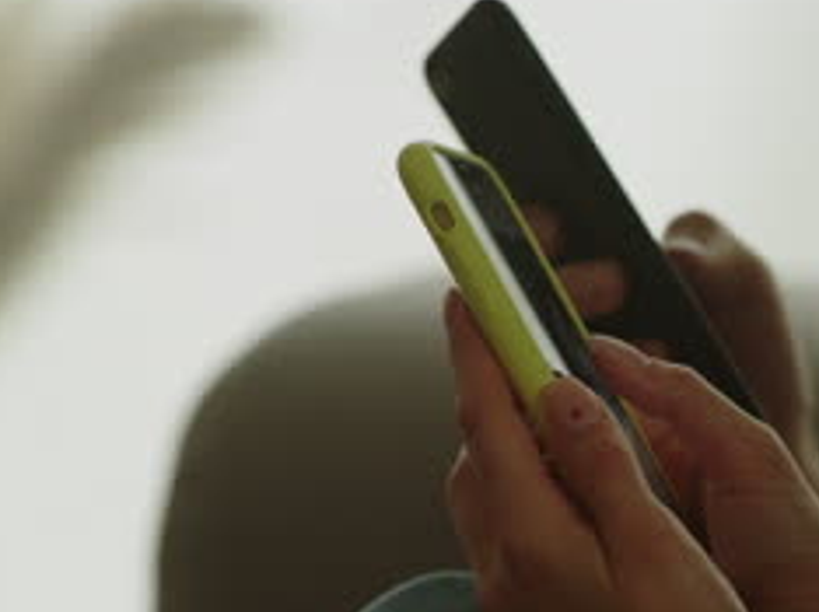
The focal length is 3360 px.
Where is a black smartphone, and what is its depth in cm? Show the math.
Position in the image: (568, 180)
Endpoints: (453, 29), (754, 414)
Apparent size = sqrt((754 - 453)**2 + (414 - 29)**2) = 489 px
Actual size ~ 14.5 cm
Distance = focal length * actual size / apparent size = 3360 * 14.5 / 489 = 99.6 cm
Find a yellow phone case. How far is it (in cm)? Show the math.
Position in the image: (505, 292)
Endpoints: (407, 148), (666, 505)
Apparent size = sqrt((666 - 407)**2 + (505 - 148)**2) = 441 px
Actual size ~ 12.1 cm
Distance = focal length * actual size / apparent size = 3360 * 12.1 / 441 = 92.2 cm
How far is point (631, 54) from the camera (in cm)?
143.3
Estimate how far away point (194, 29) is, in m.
1.49
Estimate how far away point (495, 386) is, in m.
0.91
